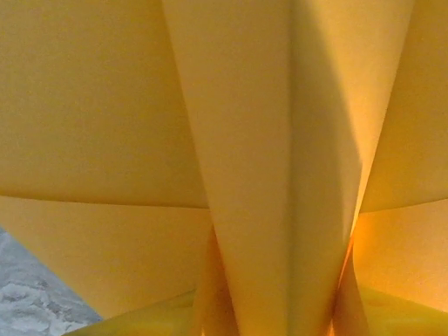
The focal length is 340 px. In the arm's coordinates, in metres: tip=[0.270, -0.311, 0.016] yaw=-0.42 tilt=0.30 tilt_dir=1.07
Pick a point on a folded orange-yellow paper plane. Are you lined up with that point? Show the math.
Folded orange-yellow paper plane: pixel (278, 140)
Where the gripper would land: (279, 303)
Offset right in the image ~ -0.001 m
Offset up in the image ~ 0.046 m
Image right, in the arm's axes = (cos(yaw), sin(yaw)) = (cos(-0.42), sin(-0.42)) = (0.913, -0.408)
Image up, in the arm's axes = (-sin(yaw), cos(yaw)) = (0.408, 0.913)
Move = offset right * image right + offset up * image up = -0.001 * (0.913, -0.408) + 0.046 * (0.408, 0.913) = (0.018, 0.042) m
Goal = tip + move = (0.270, -0.311) + (0.018, 0.042) = (0.288, -0.269) m
Length of the move = sqrt(0.018**2 + 0.042**2) = 0.046 m
Lined up (within 0.02 m)? 0.046 >= 0.02, so no
